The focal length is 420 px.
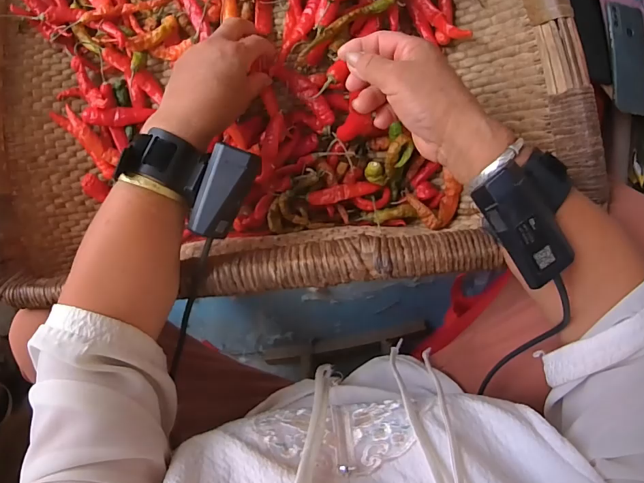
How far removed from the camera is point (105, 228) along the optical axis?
0.269 metres

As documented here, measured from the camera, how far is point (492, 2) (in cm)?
32.4

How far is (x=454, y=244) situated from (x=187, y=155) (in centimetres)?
20.9

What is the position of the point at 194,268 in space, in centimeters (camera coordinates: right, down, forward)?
(-9.9, 2.2, 31.7)

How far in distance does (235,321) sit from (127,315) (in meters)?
0.509

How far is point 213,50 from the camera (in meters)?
0.300

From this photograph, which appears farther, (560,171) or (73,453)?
(560,171)

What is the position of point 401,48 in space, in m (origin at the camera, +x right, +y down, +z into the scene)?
(0.062, -0.135, 0.276)

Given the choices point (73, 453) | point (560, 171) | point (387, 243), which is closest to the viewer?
point (73, 453)

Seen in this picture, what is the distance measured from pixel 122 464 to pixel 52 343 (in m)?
0.096

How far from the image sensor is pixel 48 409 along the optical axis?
0.694 ft

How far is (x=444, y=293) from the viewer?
0.731 m

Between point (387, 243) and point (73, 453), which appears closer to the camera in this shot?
point (73, 453)

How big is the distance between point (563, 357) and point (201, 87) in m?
0.336

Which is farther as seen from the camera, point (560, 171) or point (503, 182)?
point (560, 171)

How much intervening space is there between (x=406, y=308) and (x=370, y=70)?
0.527 metres

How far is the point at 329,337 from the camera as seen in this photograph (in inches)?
29.44

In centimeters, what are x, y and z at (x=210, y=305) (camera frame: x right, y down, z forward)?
(-20.7, 12.4, 77.4)

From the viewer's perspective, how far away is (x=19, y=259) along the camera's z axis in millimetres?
335

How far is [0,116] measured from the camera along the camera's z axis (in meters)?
0.324

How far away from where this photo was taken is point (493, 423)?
0.812ft

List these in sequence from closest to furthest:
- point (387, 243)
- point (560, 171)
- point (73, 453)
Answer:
point (73, 453) < point (560, 171) < point (387, 243)

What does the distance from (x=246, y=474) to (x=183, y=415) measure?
17.5 centimetres
